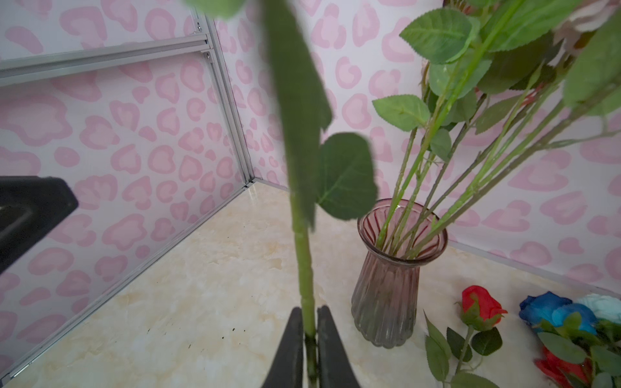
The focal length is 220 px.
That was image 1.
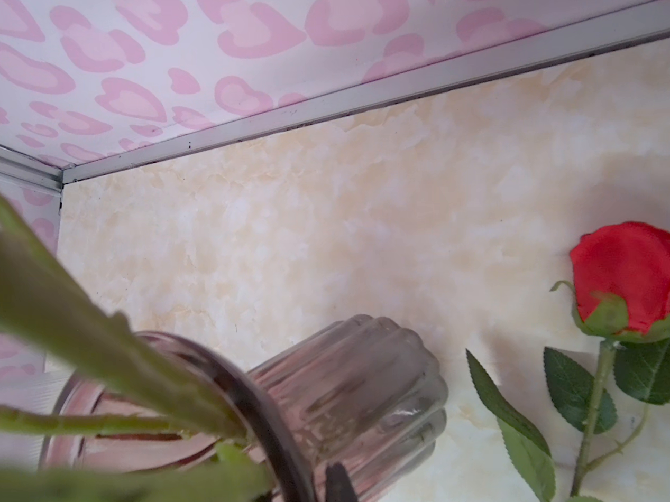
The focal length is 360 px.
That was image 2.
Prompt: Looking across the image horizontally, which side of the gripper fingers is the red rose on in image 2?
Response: right

